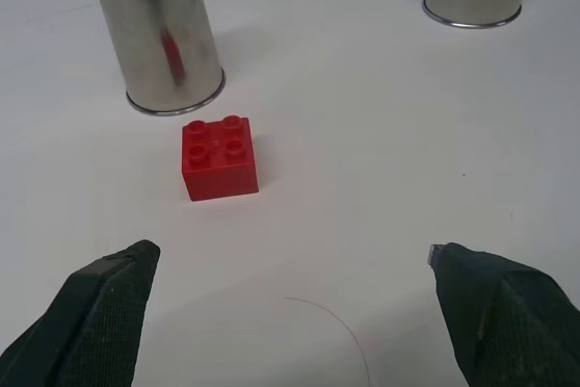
A gripper closing on the block needs an opening of about 0.030 metres.
The camera sees the block at a depth of 0.174 metres.
